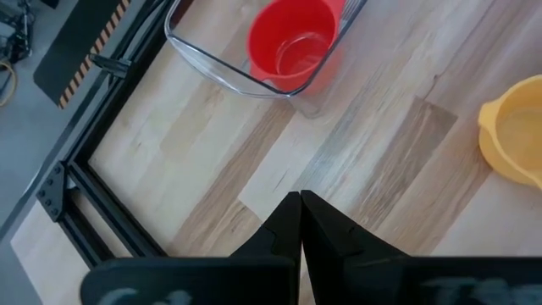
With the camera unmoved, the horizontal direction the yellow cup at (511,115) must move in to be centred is left.
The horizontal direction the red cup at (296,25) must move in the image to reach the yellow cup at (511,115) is right.
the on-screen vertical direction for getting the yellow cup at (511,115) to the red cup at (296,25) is up
